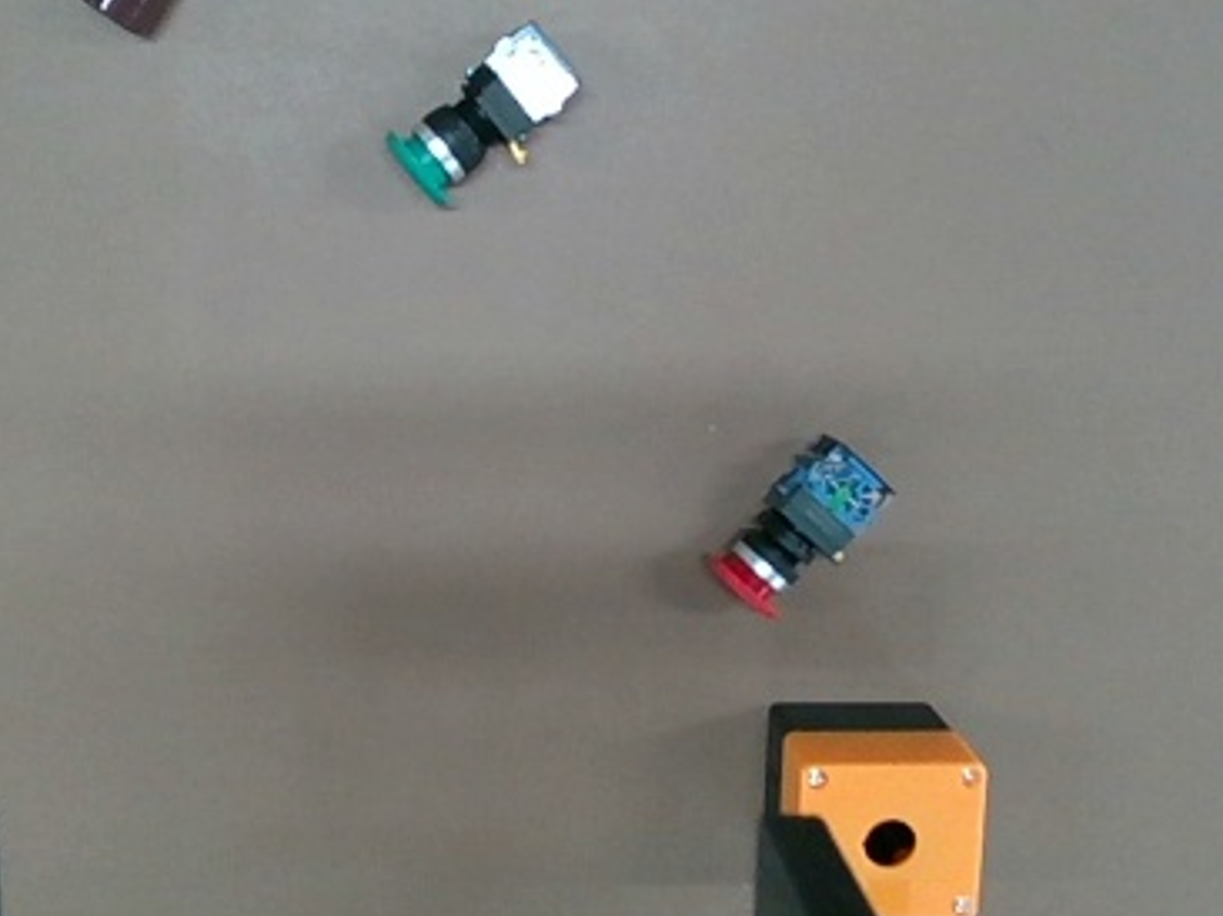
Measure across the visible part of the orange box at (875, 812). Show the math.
True span ~ 8.1 cm
Edges: (786, 812), (984, 812)
Span in pixels = 984 - 786 = 198 px
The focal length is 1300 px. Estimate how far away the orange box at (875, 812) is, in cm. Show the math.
Depth = focal length * true span / span in pixels = 1300 * 8.1 / 198 = 53.2 cm
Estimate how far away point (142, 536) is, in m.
0.579
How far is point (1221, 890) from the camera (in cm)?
60.3
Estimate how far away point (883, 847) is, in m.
0.545
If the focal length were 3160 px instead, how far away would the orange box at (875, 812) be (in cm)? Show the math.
Depth = focal length * true span / span in pixels = 3160 * 8.1 / 198 = 129.3 cm
